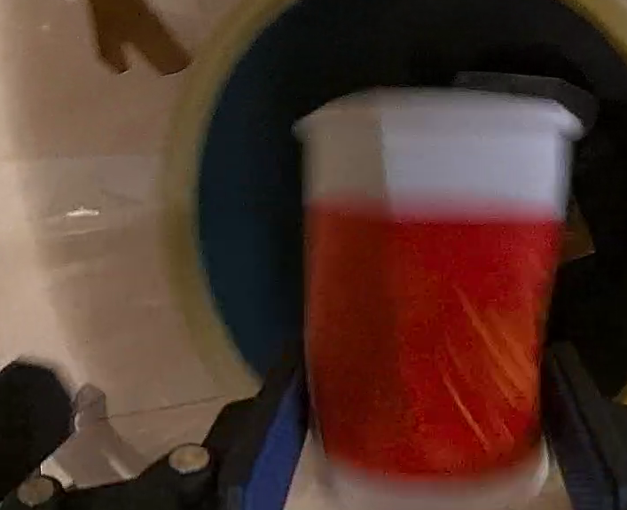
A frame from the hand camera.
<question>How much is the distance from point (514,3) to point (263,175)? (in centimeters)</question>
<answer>15.1 cm</answer>
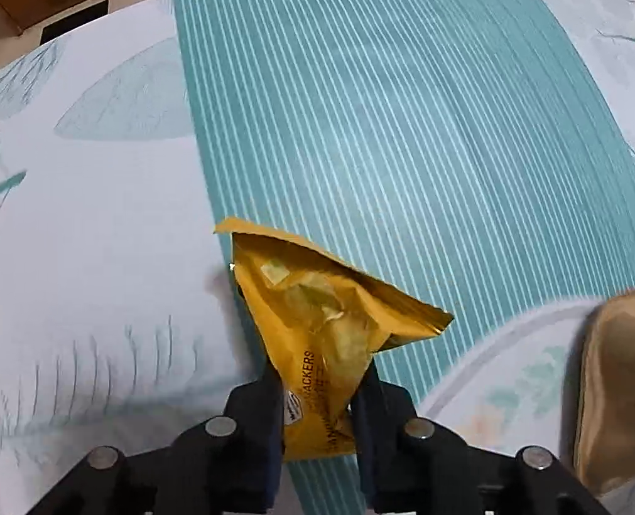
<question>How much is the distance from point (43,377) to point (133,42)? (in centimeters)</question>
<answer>15.6 cm</answer>
